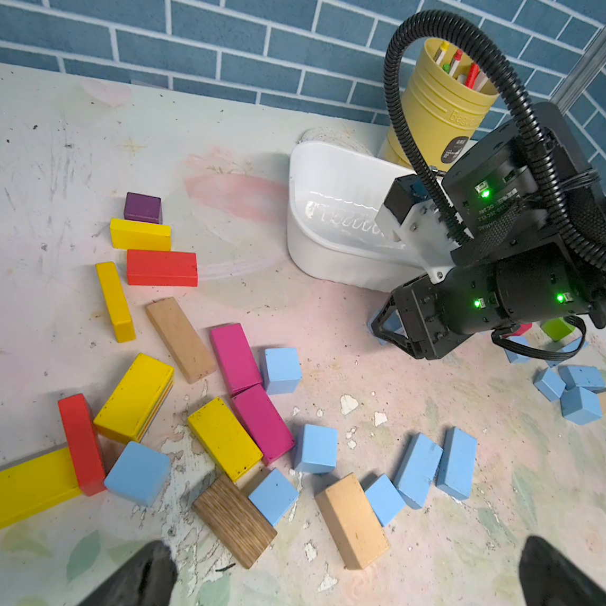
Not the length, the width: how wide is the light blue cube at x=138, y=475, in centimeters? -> roughly 3.4 centimeters
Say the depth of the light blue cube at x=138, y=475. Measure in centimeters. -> 23.9 centimeters from the camera.
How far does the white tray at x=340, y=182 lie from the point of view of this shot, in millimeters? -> Looks like 456 millimeters.
